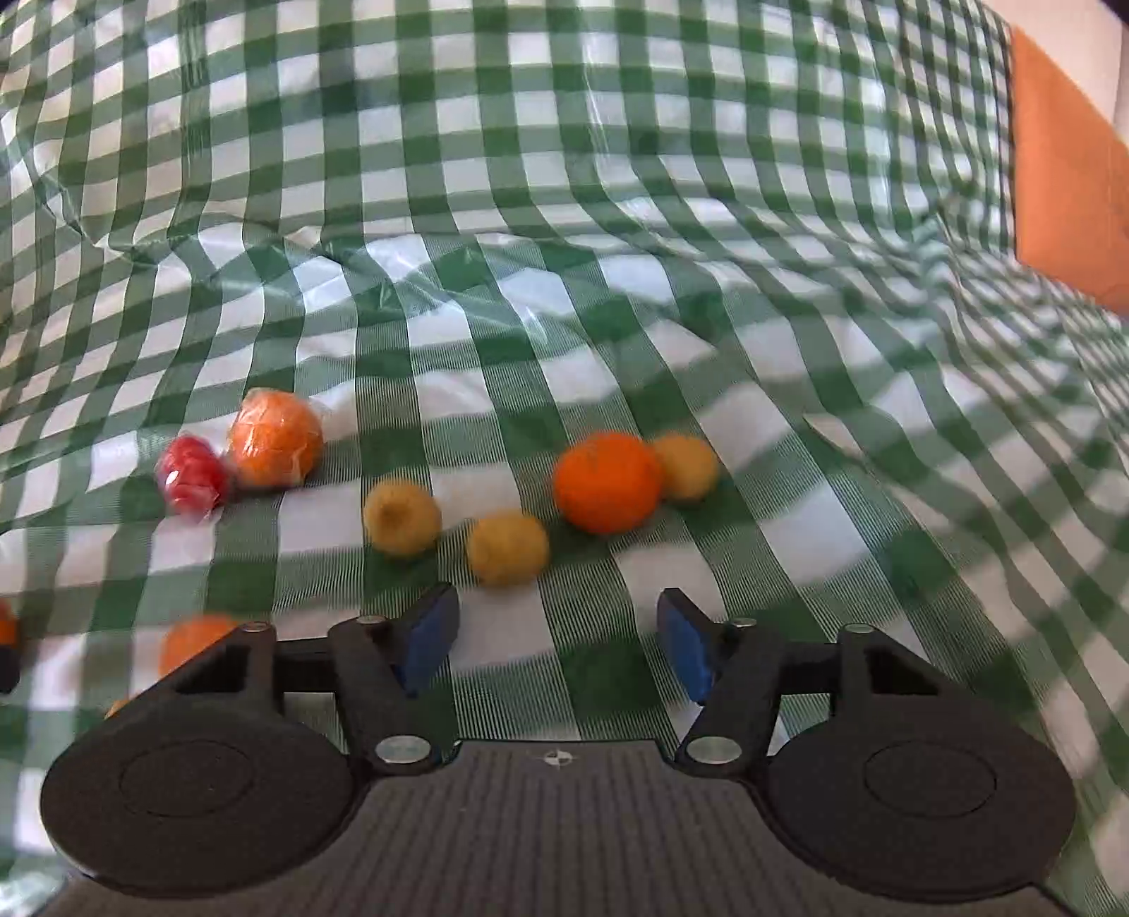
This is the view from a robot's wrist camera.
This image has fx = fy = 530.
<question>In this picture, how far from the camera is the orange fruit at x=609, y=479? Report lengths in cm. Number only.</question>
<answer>17.5</answer>
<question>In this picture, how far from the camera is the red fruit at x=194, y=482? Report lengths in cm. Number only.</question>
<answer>16.9</answer>
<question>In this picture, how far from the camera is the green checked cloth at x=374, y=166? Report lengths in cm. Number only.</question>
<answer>33.0</answer>
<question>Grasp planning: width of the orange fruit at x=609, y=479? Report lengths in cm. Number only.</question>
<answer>3.8</answer>
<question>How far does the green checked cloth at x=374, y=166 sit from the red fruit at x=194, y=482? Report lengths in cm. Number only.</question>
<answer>28.4</answer>
